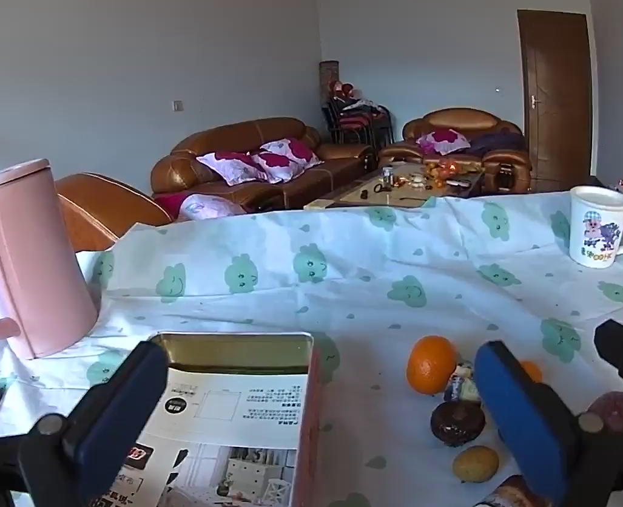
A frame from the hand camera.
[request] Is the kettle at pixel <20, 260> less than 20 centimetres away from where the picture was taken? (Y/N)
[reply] N
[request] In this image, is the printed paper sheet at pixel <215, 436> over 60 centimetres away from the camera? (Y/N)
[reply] N
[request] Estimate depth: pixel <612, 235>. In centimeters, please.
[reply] 37.9
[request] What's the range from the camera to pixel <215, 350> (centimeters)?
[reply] 31.3
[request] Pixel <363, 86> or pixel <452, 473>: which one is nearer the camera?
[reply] pixel <452, 473>
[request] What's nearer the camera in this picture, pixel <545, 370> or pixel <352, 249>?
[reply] pixel <545, 370>
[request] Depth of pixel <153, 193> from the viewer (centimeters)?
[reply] 266.1
